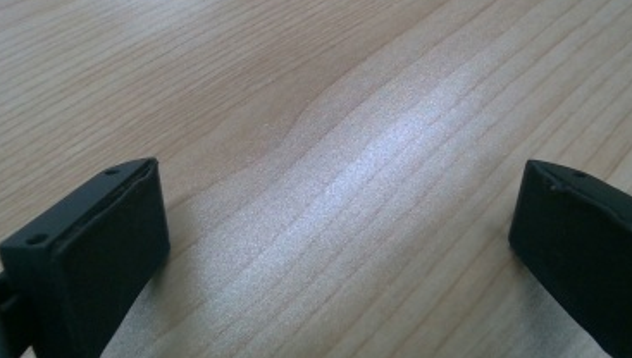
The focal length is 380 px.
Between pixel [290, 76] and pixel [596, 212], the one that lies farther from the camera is pixel [290, 76].
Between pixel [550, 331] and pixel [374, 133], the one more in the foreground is pixel [550, 331].
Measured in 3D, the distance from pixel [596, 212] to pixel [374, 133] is 6 centimeters.
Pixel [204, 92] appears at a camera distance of 12 centimeters.
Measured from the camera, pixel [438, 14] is 13 centimeters away.
